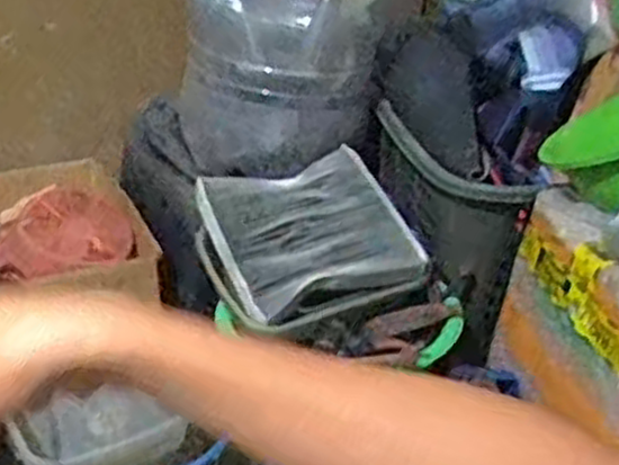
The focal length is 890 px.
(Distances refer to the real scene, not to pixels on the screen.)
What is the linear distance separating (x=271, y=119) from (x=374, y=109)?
0.457 feet

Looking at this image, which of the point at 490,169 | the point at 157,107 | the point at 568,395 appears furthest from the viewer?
the point at 157,107

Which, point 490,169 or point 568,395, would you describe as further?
point 490,169

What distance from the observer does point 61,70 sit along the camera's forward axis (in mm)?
1197

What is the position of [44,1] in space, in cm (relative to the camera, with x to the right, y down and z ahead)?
(-33.9, -29.5, 113.6)

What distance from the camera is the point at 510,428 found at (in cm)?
36.7

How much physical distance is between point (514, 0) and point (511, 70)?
12.7 centimetres

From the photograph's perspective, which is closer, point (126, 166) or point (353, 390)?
point (353, 390)

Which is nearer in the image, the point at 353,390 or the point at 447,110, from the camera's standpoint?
the point at 353,390

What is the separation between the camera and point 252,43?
42.93 inches

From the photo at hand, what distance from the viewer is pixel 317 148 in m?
1.113

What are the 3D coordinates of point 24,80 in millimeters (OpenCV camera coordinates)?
(-385, -205, 1198)

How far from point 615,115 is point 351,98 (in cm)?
31.8

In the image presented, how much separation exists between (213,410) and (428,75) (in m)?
0.807

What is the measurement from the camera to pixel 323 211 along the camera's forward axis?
1.051 meters

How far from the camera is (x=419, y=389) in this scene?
0.372m

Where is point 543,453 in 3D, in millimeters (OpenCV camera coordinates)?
(96, 90, 362)

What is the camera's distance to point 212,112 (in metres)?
1.113

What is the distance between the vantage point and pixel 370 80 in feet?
3.701

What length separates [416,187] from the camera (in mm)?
1048

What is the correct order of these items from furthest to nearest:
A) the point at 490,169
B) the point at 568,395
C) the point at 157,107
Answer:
1. the point at 157,107
2. the point at 490,169
3. the point at 568,395

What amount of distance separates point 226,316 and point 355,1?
0.426 meters

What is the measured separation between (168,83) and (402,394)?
89.8 cm
